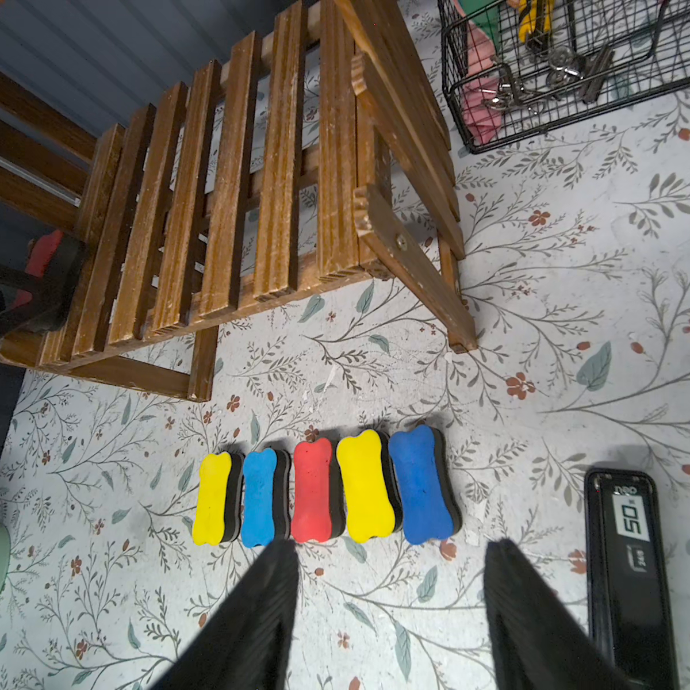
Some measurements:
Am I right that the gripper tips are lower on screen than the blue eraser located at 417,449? Yes.
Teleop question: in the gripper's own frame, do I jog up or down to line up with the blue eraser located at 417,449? Down.
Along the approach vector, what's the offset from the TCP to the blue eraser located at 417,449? Around 15 cm.
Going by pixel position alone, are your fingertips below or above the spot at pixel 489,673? Above.
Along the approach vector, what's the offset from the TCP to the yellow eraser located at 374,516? Around 13 cm.
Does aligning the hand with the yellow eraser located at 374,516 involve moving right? No.
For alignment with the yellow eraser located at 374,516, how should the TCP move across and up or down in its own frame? Left 2 cm and down 14 cm.
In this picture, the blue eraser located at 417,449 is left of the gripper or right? Right.
